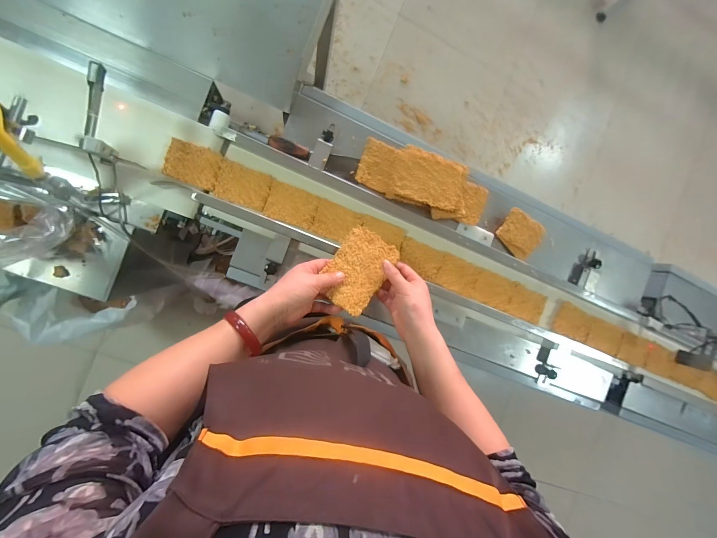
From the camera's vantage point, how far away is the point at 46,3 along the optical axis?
501 millimetres

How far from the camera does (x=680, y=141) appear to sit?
4.633ft

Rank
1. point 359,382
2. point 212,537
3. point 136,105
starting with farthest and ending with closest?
point 136,105 → point 359,382 → point 212,537

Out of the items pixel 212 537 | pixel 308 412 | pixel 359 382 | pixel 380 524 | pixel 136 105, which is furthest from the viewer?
pixel 136 105

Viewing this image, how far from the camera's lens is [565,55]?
1395 millimetres

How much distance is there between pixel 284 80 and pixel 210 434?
58.6 centimetres

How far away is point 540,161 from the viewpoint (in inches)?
56.47

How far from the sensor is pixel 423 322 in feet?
1.482

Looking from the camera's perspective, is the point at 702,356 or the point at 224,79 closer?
the point at 224,79

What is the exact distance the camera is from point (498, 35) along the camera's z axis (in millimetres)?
1342

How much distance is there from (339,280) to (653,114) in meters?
1.715

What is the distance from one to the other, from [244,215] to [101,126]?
0.265 metres

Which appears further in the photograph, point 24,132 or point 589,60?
point 589,60

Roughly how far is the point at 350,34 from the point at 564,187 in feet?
3.975

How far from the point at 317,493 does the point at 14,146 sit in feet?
1.861

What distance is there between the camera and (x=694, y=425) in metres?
0.769

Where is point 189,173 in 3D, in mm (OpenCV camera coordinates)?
(-292, -166, 533)

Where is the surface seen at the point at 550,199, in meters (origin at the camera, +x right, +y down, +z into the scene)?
(0.939, -0.339, 1.507)

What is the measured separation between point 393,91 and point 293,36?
0.834 meters

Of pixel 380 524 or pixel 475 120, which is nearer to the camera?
pixel 380 524

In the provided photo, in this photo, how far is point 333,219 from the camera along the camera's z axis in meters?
0.580

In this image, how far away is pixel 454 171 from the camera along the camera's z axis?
22.93 inches

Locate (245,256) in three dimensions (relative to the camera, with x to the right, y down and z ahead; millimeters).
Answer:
(-208, -23, 564)
